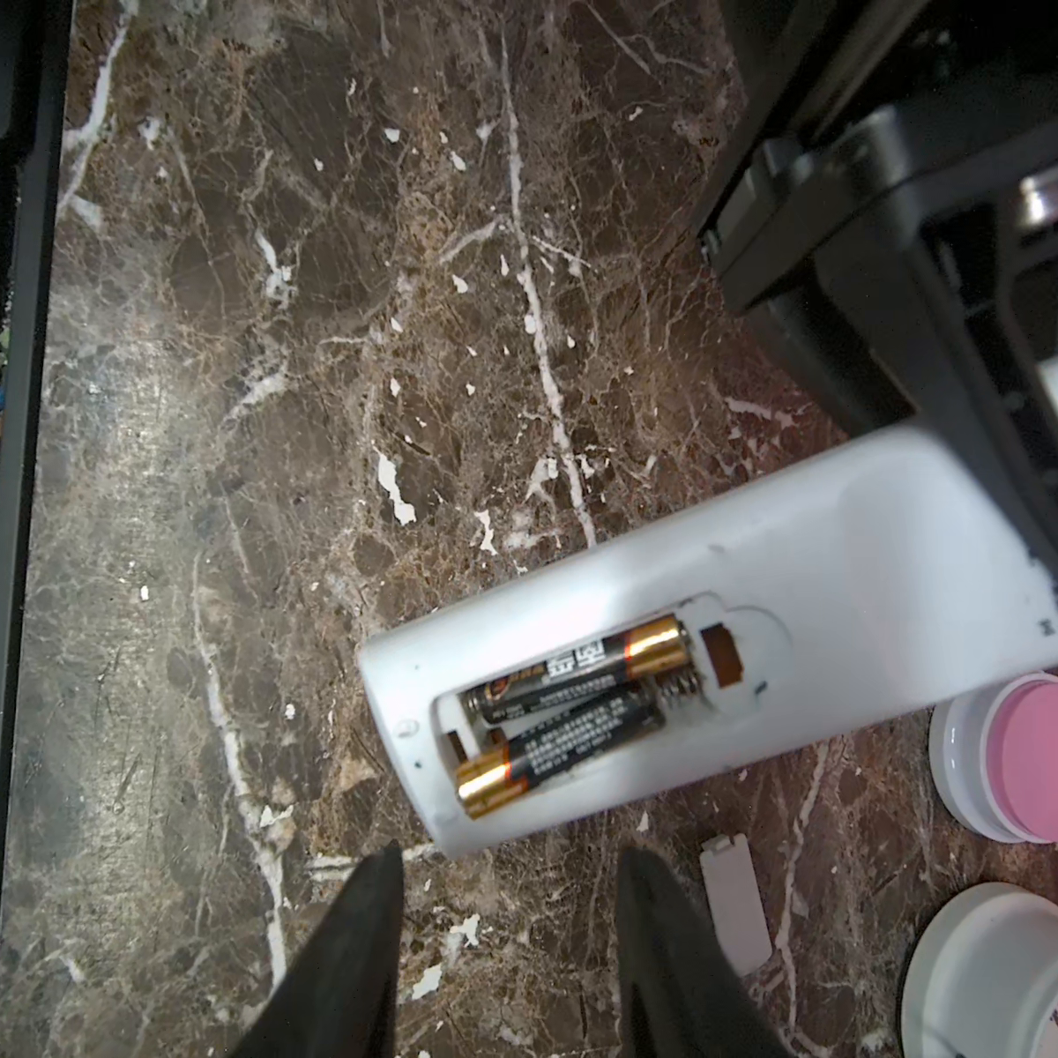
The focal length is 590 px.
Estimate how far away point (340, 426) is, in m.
0.255
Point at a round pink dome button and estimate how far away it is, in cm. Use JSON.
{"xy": [1039, 765], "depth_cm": 28.2}
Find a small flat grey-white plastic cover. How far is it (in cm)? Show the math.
Pixel: (733, 902)
Endpoints: (720, 836), (751, 973)
Size in the image = √((751 - 720)² + (973 - 836)²) = 140 px
True size ≈ 6.5 cm
Distance from the camera = focal length · true size / size in the image = 590 · 6.5 / 140 = 27.4 cm
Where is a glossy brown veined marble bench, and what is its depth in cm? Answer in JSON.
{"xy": [308, 367], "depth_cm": 25.4}
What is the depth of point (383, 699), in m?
0.110
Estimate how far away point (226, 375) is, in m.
0.247
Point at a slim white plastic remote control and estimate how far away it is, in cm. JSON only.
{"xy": [875, 549], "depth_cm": 10.7}
